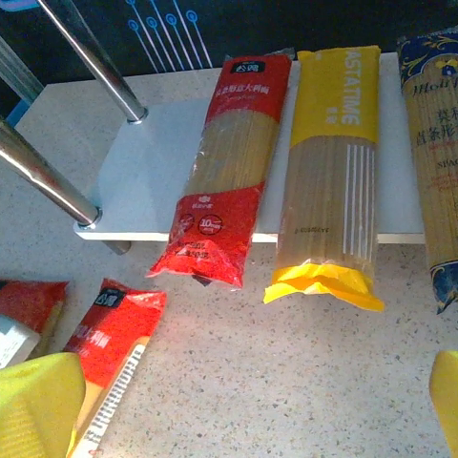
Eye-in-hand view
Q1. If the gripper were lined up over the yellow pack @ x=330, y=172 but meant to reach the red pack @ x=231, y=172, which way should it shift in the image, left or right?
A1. Left

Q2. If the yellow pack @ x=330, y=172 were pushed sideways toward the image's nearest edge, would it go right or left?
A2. Right

